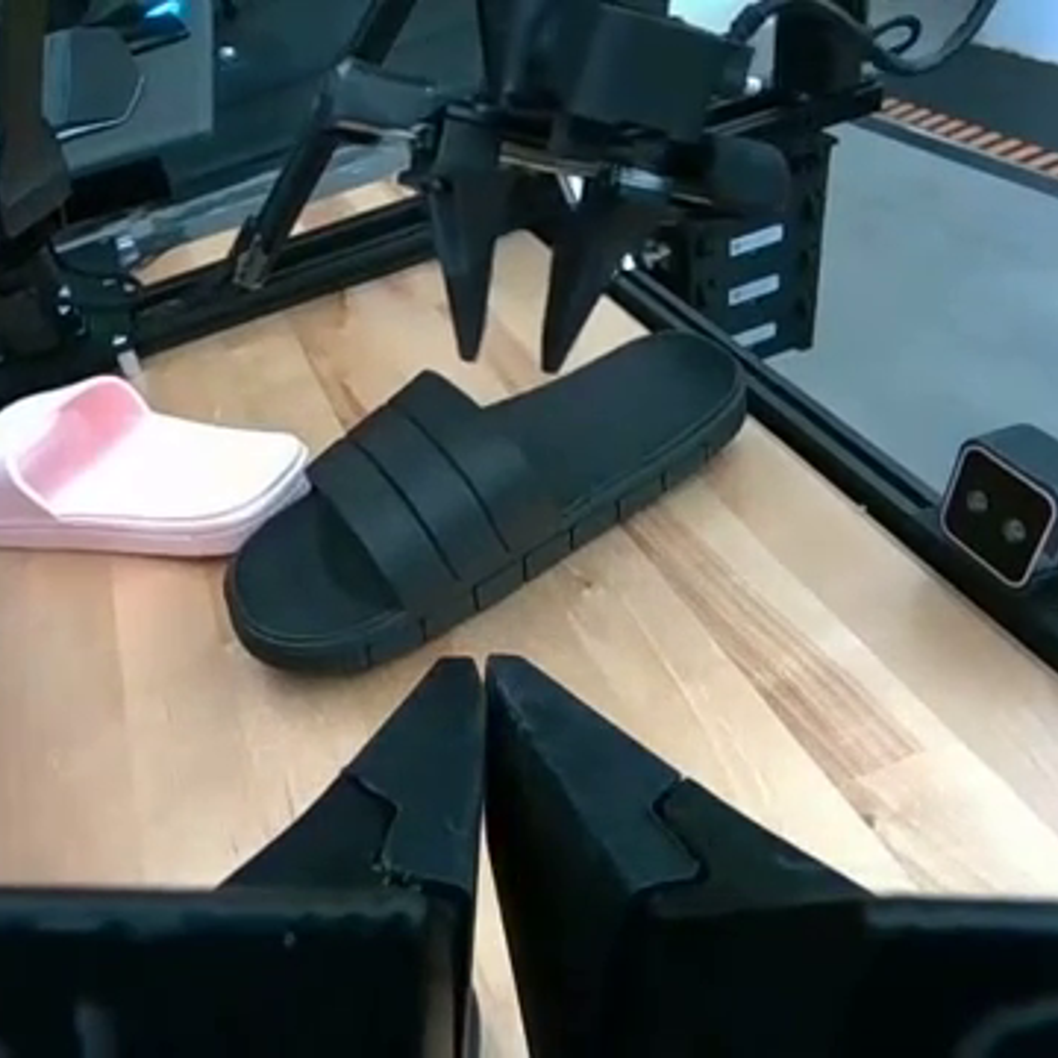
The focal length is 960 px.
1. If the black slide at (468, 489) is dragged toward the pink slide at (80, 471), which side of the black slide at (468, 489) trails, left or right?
Right
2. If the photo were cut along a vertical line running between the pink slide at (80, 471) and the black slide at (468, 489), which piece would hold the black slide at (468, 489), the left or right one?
Right
